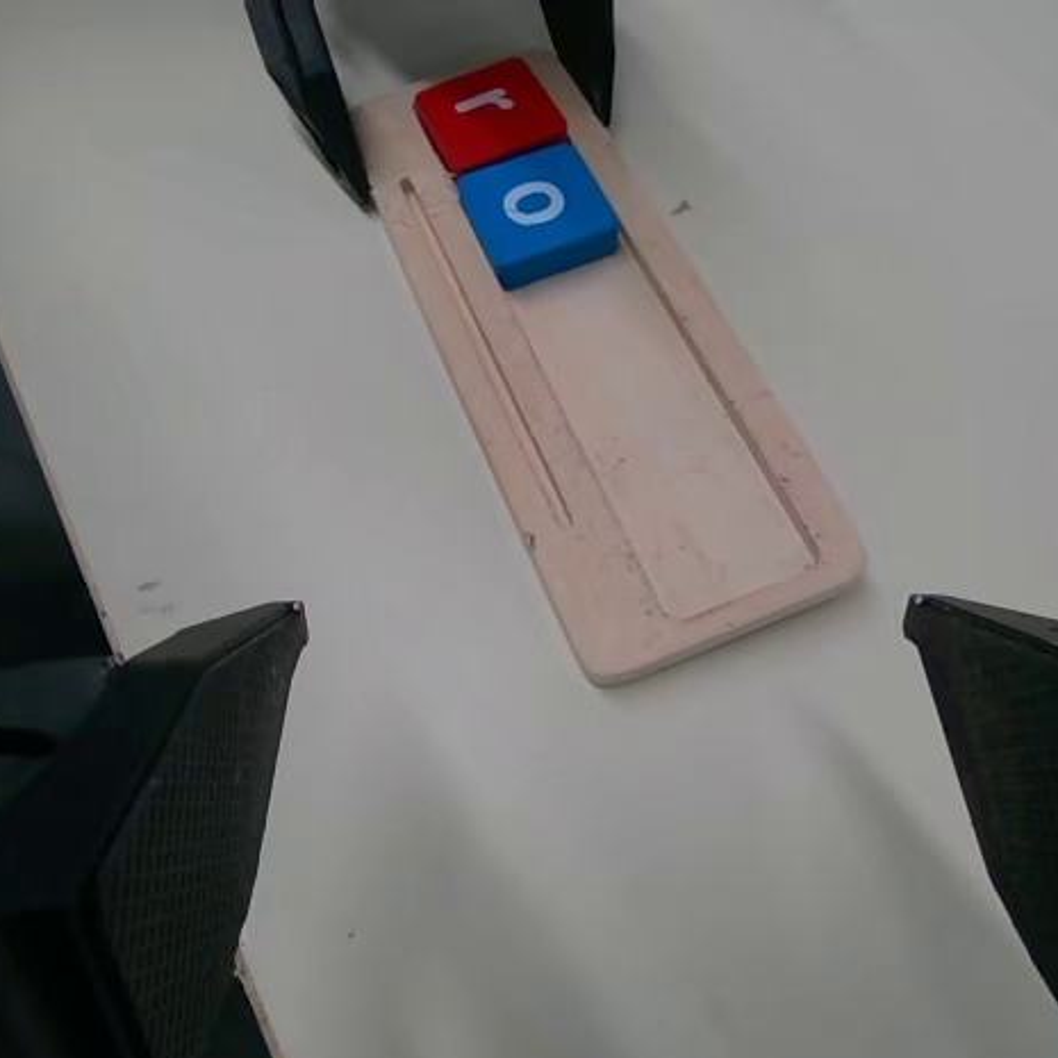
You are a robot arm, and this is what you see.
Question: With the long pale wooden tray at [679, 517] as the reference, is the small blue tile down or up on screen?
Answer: Up.

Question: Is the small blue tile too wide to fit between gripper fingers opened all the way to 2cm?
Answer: Yes.

